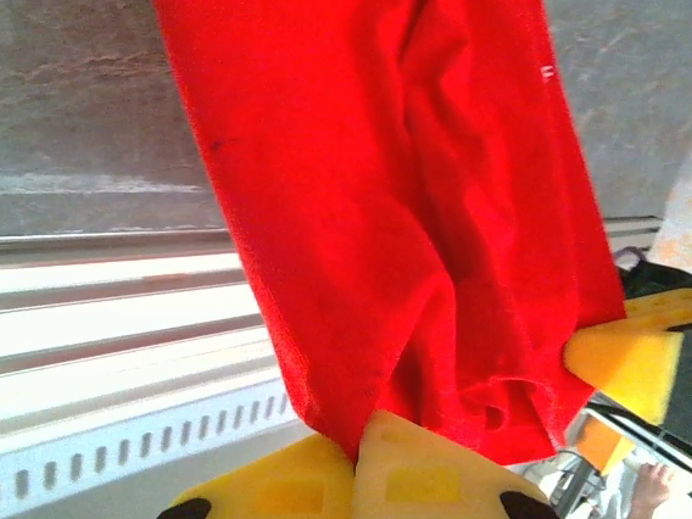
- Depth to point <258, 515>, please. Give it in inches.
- Its depth is about 2.4 inches.
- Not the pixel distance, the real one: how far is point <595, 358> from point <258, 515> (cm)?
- Just about 15.8 centimetres.
